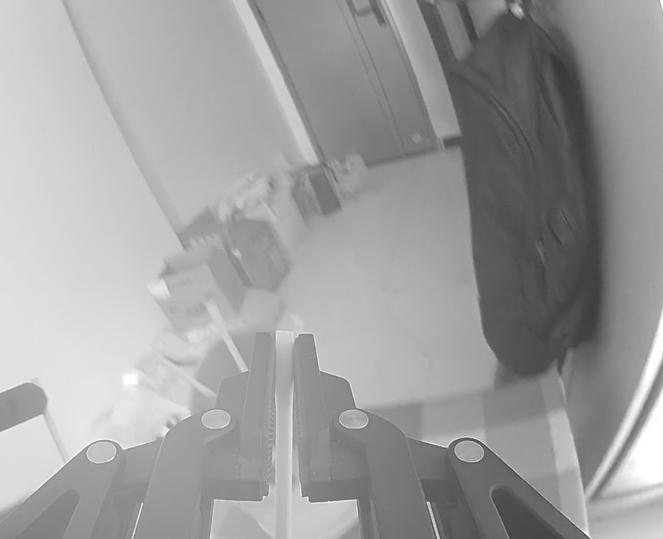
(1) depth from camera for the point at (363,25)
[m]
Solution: around 1.985 metres
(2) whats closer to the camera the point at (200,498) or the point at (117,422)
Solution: the point at (200,498)
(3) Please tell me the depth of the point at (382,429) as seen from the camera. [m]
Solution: around 0.080 metres
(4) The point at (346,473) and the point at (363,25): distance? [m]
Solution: around 2.483 metres
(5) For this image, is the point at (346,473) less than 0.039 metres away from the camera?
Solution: nope
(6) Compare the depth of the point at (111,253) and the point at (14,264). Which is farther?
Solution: the point at (111,253)
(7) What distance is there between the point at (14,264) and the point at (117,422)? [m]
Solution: around 0.556 metres
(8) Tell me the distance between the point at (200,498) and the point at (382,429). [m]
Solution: around 0.042 metres
